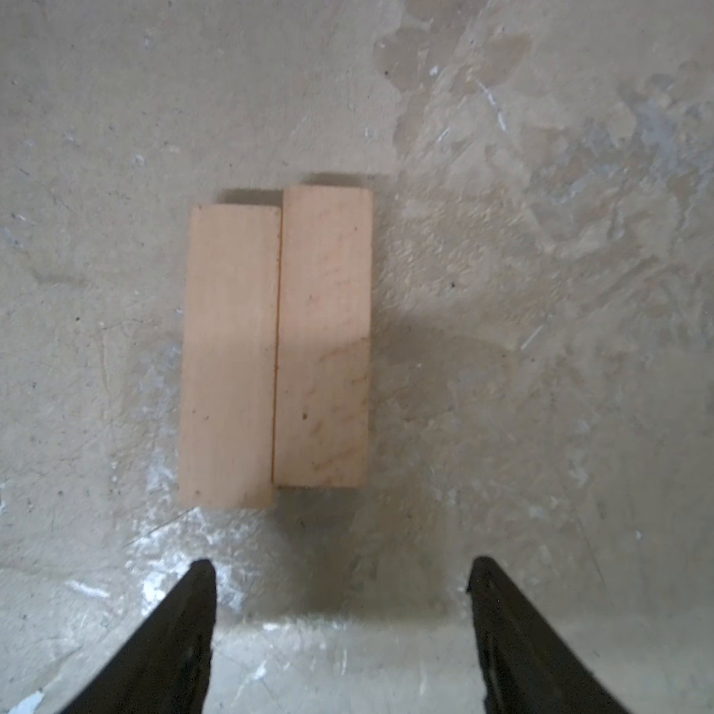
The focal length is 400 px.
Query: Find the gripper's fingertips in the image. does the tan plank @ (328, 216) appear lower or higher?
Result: higher
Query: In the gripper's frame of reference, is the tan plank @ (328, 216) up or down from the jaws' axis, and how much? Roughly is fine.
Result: 0.07m up
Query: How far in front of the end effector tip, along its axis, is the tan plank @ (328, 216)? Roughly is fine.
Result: approx. 0.05m
